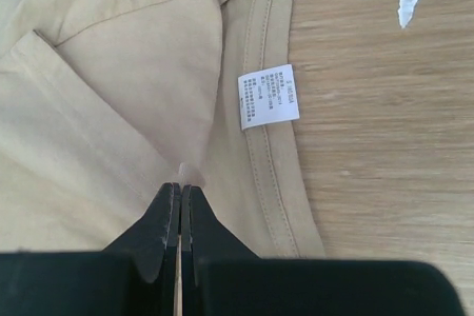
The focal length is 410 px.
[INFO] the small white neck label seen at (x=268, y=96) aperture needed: 31 mm.
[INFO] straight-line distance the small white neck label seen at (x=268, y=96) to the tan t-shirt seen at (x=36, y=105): 146 mm.
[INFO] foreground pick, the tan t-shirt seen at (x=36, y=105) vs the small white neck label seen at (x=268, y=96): The small white neck label.
